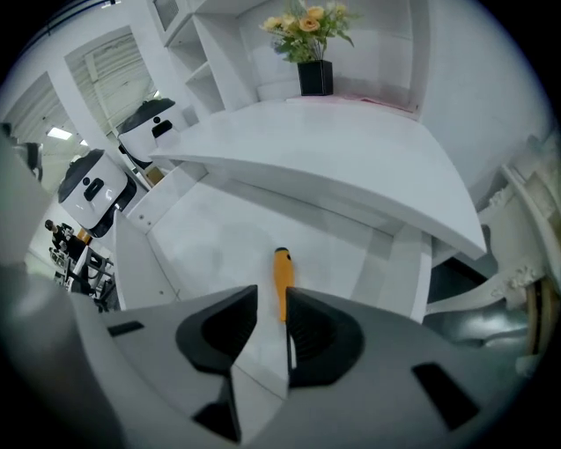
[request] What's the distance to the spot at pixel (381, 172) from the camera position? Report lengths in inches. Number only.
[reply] 4.2
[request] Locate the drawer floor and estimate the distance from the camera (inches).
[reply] (214, 242), 9.7 inches
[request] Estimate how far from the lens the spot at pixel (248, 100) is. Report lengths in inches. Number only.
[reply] 20.5
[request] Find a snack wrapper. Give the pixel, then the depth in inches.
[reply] Not visible.
